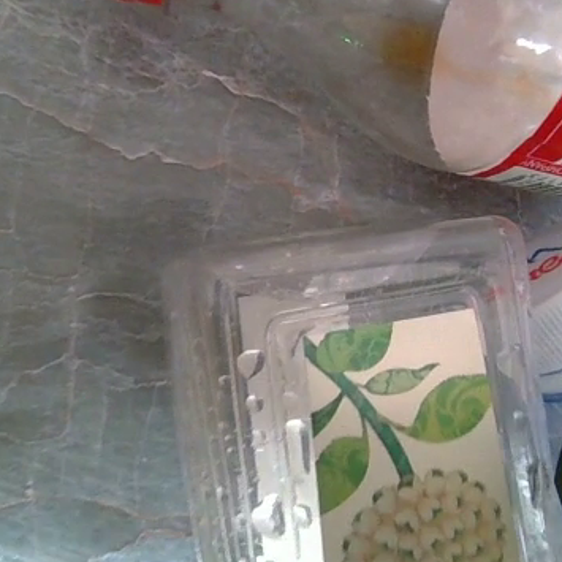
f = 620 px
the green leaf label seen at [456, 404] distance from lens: 0.09 metres
